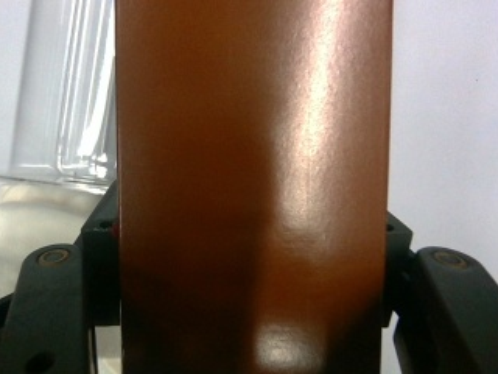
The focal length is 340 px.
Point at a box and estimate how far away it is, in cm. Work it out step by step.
Location: (251, 187)
Edges: (122, 187), (386, 187)
Size in the image = 386 − 122 = 264 px
Actual size ≈ 5.4 cm
Depth = focal length × actual size ÷ size in the image = 340 × 5.4 ÷ 264 = 7.0 cm
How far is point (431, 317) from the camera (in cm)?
6.2
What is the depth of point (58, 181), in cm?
22.9
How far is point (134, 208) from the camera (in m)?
0.070
